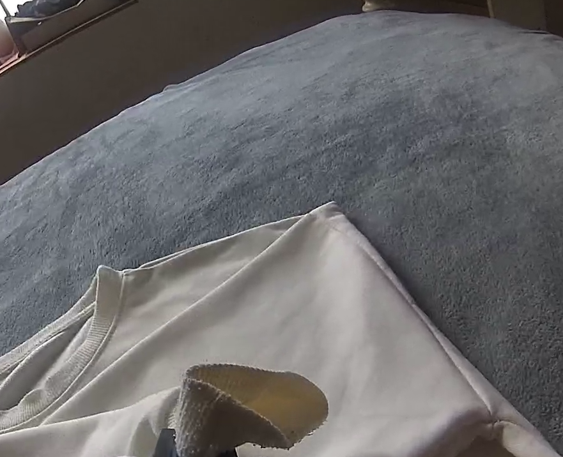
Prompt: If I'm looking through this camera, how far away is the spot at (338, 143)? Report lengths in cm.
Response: 42.8 cm

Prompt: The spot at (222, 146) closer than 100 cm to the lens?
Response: yes

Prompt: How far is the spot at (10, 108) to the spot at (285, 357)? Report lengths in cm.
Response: 130.2 cm

